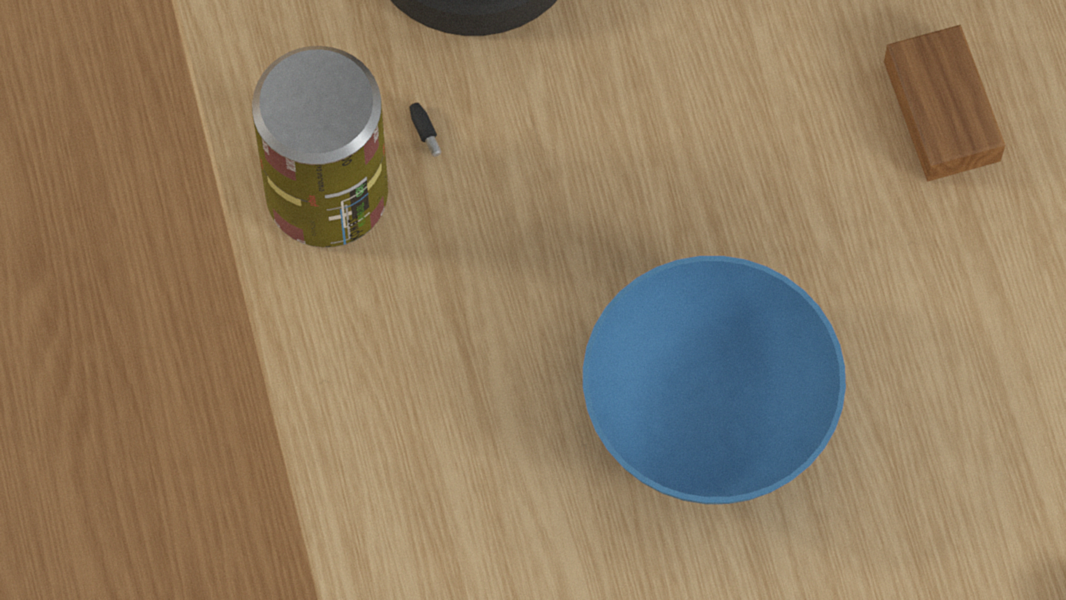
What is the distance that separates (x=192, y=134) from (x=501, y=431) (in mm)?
1114

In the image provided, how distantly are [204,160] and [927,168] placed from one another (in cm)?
112.1

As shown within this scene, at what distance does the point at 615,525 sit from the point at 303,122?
0.267 meters

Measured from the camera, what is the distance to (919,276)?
2.148 meters

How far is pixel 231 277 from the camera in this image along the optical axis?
10.297ft

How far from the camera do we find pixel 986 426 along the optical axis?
6.948ft

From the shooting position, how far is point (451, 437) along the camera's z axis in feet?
6.938

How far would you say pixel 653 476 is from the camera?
82.03 inches

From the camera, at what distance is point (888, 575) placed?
2.088 m

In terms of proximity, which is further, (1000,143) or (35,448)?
(35,448)

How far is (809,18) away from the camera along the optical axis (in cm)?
220.3

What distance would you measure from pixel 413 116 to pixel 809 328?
0.814 feet

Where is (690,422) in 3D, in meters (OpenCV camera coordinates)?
(0.083, 0.065, 2.114)

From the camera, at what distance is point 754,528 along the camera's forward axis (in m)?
2.097

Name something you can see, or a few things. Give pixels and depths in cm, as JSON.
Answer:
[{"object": "block", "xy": [944, 103], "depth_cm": 215.8}, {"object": "plug", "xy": [424, 128], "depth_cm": 216.9}]

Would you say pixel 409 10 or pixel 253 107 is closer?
pixel 253 107

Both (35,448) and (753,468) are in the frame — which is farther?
(35,448)

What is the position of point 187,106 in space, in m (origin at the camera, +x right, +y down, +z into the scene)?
(-0.274, -0.153, 3.191)
